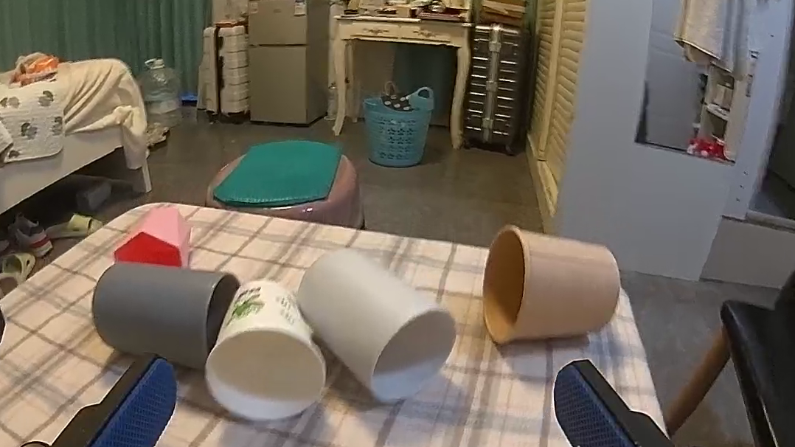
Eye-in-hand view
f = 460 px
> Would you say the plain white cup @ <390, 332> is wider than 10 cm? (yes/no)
no
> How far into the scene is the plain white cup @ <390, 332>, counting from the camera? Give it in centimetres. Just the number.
25.9
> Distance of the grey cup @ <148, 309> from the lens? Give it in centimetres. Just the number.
27.6
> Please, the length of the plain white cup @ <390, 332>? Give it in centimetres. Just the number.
11.5
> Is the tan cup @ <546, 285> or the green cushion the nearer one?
tan cup
